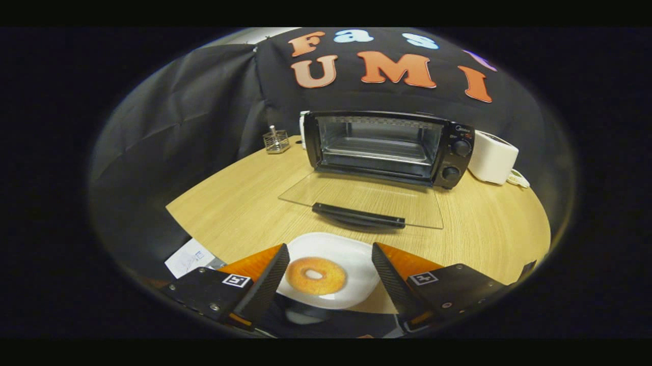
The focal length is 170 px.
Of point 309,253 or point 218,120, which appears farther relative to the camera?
point 218,120

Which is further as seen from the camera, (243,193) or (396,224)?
(243,193)

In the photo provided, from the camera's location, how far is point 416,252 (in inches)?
8.33

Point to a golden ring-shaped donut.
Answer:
(316, 276)

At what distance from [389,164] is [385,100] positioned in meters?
0.540

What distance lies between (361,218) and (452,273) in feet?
0.581

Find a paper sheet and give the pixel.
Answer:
(190,257)

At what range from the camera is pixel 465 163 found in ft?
0.803

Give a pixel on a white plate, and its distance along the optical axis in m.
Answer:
[351, 254], 0.220 m

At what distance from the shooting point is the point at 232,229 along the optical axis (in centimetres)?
28.3

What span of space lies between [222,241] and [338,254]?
8.62 inches

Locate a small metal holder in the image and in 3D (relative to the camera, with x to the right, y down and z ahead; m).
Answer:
[276,142], at (-0.207, -0.209, 0.596)

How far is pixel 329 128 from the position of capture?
14.96 inches

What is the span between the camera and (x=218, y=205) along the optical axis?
35.2 cm

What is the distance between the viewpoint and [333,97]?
74.0 cm

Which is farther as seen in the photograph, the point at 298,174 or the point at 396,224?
the point at 298,174

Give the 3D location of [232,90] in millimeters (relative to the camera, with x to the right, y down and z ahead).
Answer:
(-595, -691, 699)

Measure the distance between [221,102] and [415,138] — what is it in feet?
3.311

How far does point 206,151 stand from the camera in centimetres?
72.5

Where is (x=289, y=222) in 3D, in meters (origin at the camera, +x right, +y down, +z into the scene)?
(-0.075, 0.070, 0.294)

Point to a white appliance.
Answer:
[492,156]

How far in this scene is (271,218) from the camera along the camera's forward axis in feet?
1.006

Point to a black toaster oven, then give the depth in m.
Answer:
(389, 147), 0.392 m
